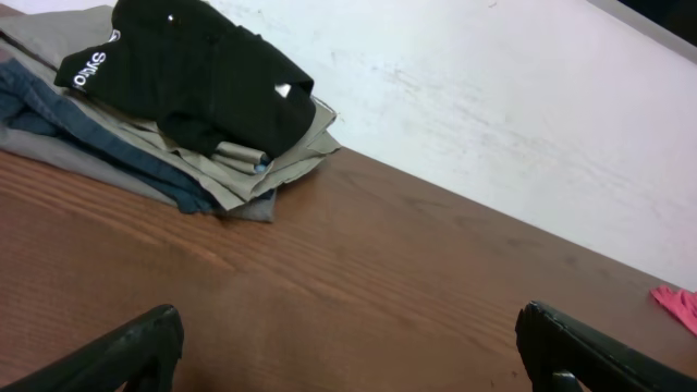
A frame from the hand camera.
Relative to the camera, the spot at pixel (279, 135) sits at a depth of 34.1 cm.
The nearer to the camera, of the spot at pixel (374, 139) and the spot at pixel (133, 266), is the spot at pixel (133, 266).
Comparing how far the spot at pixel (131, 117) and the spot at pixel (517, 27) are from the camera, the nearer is the spot at pixel (131, 117).
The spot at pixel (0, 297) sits 21.2 cm from the camera.
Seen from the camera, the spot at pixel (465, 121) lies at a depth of 58.0 cm.
